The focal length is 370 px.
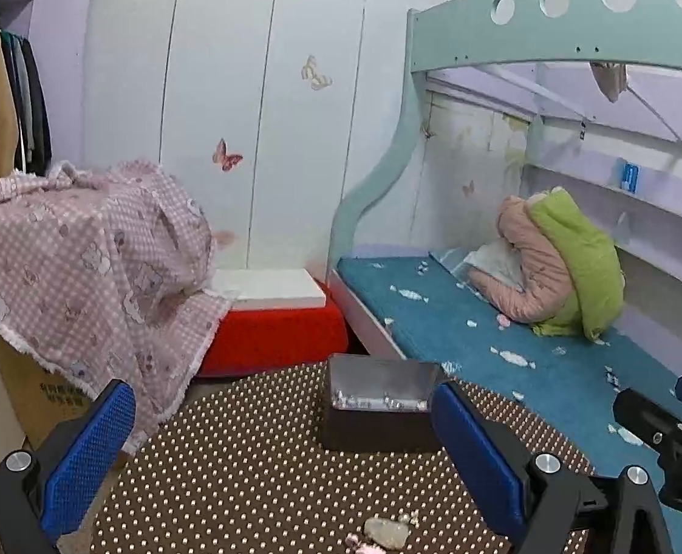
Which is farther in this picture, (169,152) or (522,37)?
(169,152)

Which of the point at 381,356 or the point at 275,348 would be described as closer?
the point at 381,356

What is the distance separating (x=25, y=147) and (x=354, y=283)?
1371 mm

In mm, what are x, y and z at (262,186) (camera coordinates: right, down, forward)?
(-327, -385, 1516)

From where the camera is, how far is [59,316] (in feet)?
2.228

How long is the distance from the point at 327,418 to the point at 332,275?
1373mm

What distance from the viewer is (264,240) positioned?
1612mm

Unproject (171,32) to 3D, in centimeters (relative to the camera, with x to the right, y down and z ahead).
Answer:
(-62.3, -97.2, 111.9)

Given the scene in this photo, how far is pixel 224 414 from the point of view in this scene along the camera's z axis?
0.402m

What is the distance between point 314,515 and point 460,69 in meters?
1.855

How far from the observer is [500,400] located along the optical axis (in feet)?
1.624

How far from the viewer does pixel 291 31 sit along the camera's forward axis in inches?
50.75

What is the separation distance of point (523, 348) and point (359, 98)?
121.0 centimetres

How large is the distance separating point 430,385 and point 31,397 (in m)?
1.091

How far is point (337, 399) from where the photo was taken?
365mm

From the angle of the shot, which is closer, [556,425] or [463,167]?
[556,425]

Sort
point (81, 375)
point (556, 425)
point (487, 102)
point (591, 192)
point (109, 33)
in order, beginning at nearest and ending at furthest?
point (81, 375)
point (556, 425)
point (109, 33)
point (591, 192)
point (487, 102)

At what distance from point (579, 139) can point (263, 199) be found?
1.680 metres

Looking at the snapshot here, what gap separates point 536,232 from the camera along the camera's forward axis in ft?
4.487

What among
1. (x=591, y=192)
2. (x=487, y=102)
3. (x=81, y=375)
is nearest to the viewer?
(x=81, y=375)

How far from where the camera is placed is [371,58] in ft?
4.742

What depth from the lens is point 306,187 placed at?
158.6 cm

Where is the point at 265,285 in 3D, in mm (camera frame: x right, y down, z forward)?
(-304, 33, 1487)
